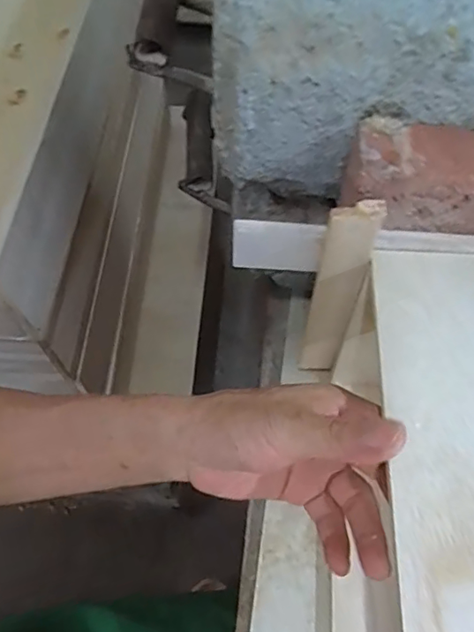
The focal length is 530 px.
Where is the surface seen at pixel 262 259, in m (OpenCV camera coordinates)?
(0.016, -0.034, 0.320)

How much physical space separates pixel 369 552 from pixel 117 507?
85.9 centimetres

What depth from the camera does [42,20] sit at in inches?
24.54

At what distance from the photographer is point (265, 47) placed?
26.0cm

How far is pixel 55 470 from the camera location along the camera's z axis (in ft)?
0.995

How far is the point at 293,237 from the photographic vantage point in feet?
1.003

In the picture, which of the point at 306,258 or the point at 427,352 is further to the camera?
the point at 306,258

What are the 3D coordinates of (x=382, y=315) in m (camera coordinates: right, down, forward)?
(0.079, 0.000, 0.282)

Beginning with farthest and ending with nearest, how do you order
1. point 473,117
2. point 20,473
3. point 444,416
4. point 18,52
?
point 18,52
point 20,473
point 473,117
point 444,416

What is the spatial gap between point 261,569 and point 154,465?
14.2cm

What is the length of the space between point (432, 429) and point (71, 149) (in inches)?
14.67

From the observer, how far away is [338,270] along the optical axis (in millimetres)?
309

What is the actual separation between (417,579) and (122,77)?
591 mm

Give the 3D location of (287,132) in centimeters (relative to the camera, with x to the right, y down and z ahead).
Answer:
(2.9, -10.1, 29.9)

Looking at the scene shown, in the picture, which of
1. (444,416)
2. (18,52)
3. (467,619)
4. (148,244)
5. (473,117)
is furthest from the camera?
(148,244)

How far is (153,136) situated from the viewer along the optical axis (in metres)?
0.789

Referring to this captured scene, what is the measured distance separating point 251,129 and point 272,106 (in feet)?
0.066

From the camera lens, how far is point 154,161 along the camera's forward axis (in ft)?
2.617

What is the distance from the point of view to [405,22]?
0.248 m

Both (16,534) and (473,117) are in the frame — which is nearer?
(473,117)

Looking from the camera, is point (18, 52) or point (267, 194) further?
point (18, 52)

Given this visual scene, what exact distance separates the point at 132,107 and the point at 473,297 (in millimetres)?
516

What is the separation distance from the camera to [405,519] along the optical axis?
23.1 centimetres
